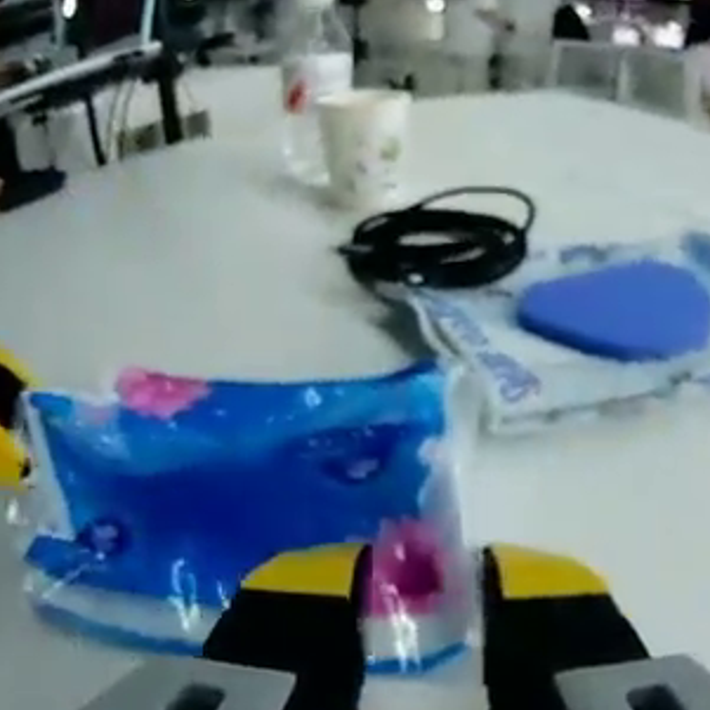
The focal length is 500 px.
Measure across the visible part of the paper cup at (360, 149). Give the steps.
Real size ~ 5.6 cm
Endpoints: (324, 149), (404, 149)
Apparent size = 404 - 324 = 80 px
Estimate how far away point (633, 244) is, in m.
0.288
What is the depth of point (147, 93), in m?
1.601
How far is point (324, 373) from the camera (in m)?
0.200
